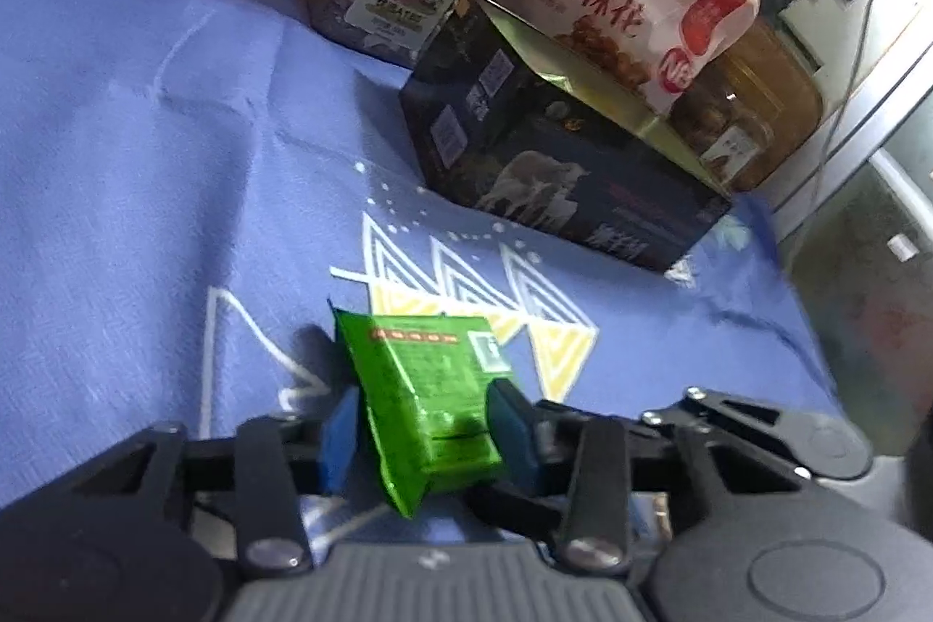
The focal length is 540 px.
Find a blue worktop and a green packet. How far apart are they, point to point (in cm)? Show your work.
Blue worktop: pixel (22, 175), depth: about 13.4 cm
Green packet: pixel (430, 407), depth: about 13.8 cm
Offset across the image: about 14.7 cm
Depth offset = 13.8 - 13.4 = 0.4 cm
Distance = sqrt(offset across the image^2 + depth offset^2) = sqrt(14.7^2 + 0.4^2) = 14.7 cm
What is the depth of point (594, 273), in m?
0.297
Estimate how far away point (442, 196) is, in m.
0.263
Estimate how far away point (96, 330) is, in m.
0.124
